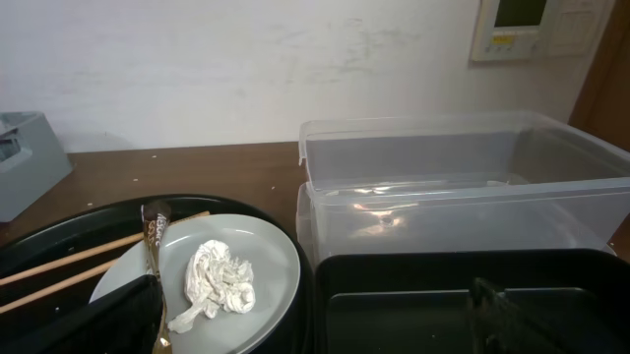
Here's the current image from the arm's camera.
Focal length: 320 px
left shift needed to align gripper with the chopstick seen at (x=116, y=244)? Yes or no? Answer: yes
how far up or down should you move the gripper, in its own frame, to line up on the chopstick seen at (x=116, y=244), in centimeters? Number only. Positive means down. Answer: 15.1
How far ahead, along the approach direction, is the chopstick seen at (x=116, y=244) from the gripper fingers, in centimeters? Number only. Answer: 22.4
